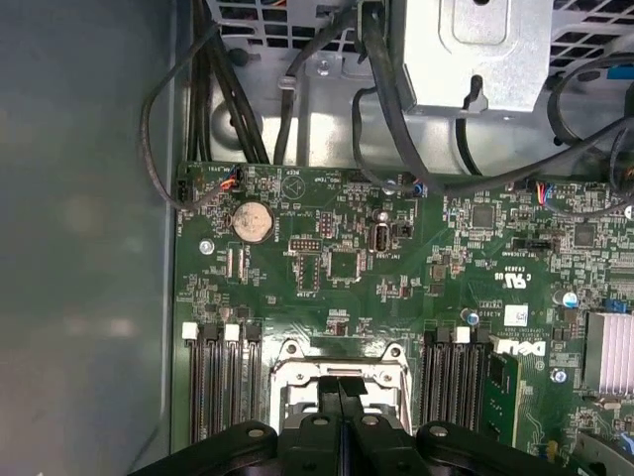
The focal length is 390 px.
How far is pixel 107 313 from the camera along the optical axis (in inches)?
5.61

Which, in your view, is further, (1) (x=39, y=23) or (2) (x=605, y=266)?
(2) (x=605, y=266)

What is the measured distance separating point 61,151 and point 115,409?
0.100 metres

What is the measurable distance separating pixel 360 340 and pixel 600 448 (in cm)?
12.4

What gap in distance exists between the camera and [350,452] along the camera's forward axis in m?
0.109

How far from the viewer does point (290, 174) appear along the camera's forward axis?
210mm

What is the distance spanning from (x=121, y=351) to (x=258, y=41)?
0.163m

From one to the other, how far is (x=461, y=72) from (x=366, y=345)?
14.3 centimetres

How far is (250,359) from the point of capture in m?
0.209

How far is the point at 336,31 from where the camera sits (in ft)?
0.599

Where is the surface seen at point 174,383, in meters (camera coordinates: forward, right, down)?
(0.209, -0.075, 0.075)

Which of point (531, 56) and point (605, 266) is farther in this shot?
point (605, 266)

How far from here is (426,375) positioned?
21.3cm

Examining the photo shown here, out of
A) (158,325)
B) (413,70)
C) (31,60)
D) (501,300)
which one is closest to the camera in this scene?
(31,60)

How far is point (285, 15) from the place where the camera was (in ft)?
0.583

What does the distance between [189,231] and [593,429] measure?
10.00 inches

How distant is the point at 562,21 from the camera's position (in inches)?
6.77

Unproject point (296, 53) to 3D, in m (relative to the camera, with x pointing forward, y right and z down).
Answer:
(0.215, -0.010, -0.105)

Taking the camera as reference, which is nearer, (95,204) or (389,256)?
(95,204)

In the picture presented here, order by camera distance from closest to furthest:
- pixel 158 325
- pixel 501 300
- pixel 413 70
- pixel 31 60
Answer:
pixel 31 60, pixel 413 70, pixel 158 325, pixel 501 300

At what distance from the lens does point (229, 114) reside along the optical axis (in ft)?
0.722

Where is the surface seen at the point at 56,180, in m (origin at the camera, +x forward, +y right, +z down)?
(0.109, -0.073, -0.018)
